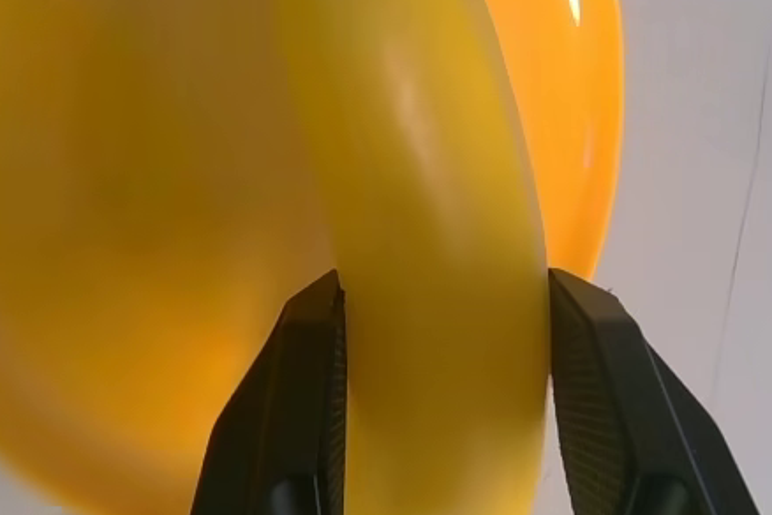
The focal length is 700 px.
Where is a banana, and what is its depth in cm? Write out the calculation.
Location: (425, 235)
Edge pixels: (330, 217), (535, 197)
Size in pixels = √((535 − 330)² + (217 − 197)²) = 206 px
True size ≈ 3.3 cm
Distance from the camera = focal length × true size / size in pixels = 700 × 3.3 / 206 = 11.2 cm
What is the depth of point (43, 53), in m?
0.126
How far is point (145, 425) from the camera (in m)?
0.149
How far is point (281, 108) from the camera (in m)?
0.152
